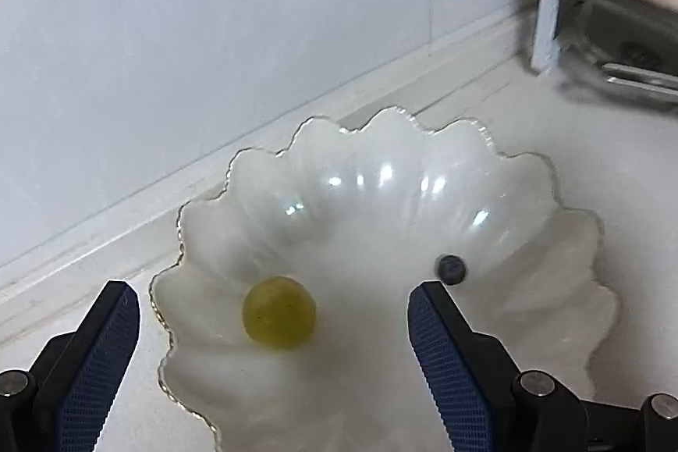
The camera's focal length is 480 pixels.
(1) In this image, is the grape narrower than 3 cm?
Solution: no
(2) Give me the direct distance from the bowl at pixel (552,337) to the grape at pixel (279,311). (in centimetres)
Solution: about 17.4 cm
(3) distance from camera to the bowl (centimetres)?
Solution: about 24.5 cm
